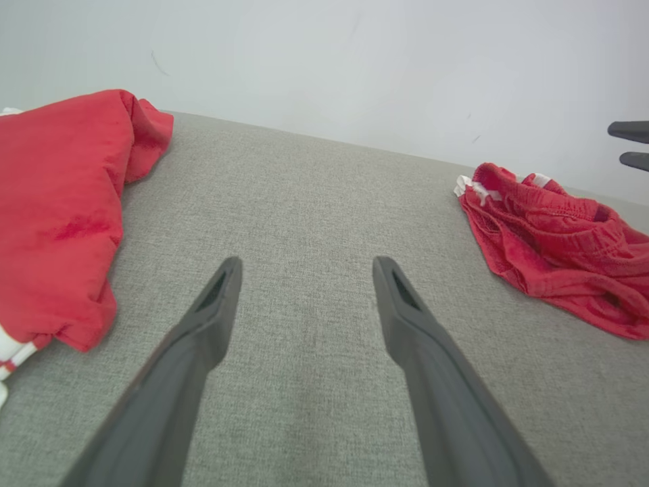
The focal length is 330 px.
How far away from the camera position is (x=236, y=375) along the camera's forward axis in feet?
0.487

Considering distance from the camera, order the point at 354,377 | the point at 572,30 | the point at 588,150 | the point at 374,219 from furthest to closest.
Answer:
the point at 588,150 → the point at 572,30 → the point at 374,219 → the point at 354,377

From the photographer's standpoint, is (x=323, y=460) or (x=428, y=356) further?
(x=323, y=460)

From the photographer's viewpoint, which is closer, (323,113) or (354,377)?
(354,377)

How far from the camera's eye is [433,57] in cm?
49.8

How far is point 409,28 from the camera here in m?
0.475

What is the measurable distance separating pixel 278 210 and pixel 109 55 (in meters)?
0.472

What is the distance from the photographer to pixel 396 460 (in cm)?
13.8

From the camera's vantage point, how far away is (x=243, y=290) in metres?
0.180

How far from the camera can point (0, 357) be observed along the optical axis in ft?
0.383

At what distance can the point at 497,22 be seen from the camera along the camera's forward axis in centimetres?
47.4

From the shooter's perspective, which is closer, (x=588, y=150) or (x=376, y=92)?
(x=376, y=92)

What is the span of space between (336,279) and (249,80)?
436mm

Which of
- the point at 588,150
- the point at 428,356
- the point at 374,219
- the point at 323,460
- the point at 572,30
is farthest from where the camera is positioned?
the point at 588,150

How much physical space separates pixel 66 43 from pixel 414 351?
0.666 m

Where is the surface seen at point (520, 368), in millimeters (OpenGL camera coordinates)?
(105, -67, -183)

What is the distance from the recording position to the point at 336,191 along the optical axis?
10.95 inches

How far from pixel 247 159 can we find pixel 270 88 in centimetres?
27.8

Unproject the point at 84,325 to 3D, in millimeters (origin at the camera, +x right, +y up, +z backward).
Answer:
(-100, -34, -129)

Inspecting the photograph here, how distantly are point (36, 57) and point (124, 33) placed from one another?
162mm

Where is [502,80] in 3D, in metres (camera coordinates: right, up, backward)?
(0.278, 0.256, -0.521)

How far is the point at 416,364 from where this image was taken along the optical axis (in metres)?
0.074

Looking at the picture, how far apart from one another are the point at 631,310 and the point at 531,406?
0.109 metres
